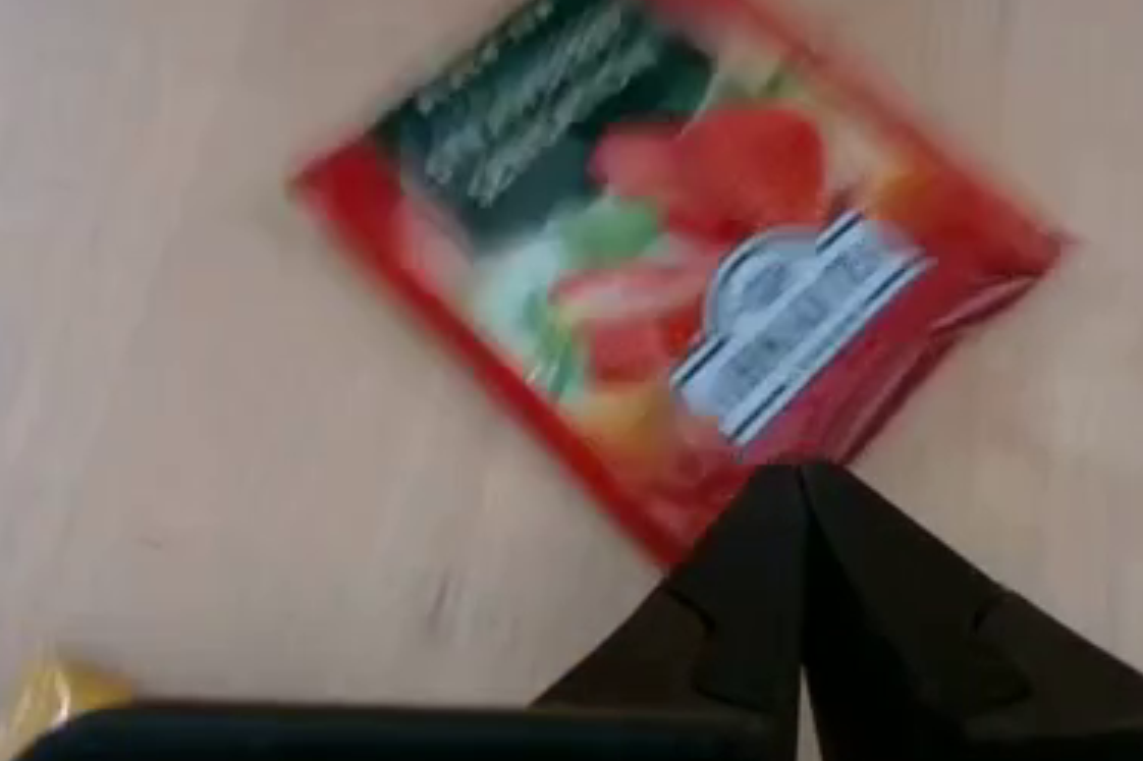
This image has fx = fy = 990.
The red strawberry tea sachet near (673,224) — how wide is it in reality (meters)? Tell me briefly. To grasp the red strawberry tea sachet near (673,224), the gripper must open about 0.075 m.
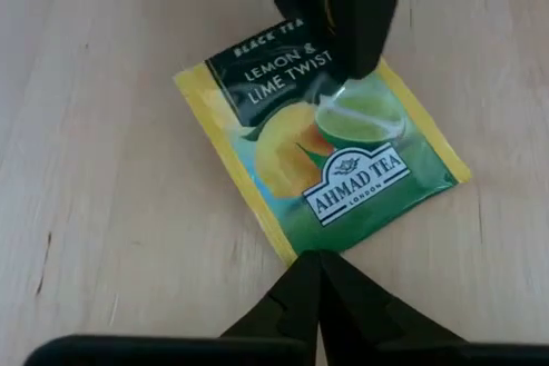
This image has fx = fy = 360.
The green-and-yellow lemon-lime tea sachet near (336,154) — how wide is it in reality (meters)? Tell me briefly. To grasp the green-and-yellow lemon-lime tea sachet near (336,154), the gripper must open about 0.065 m.
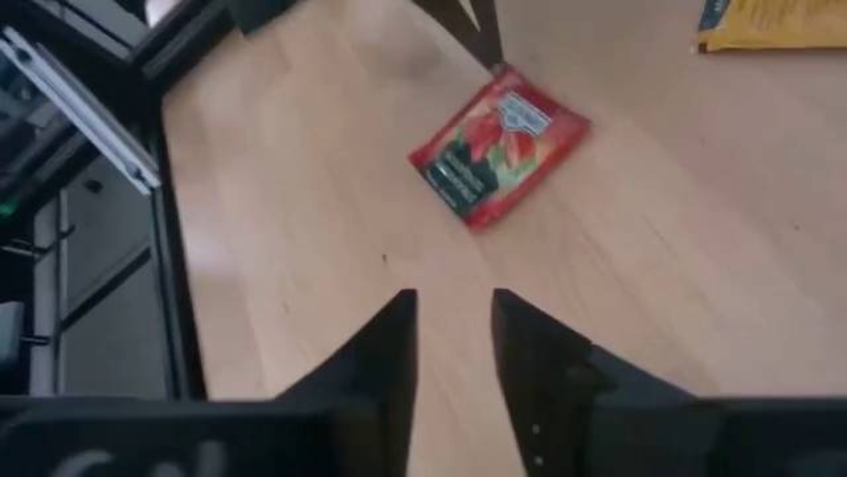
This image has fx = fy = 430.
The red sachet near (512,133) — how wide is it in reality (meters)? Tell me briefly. To grasp the red sachet near (512,133), the gripper must open about 0.074 m.
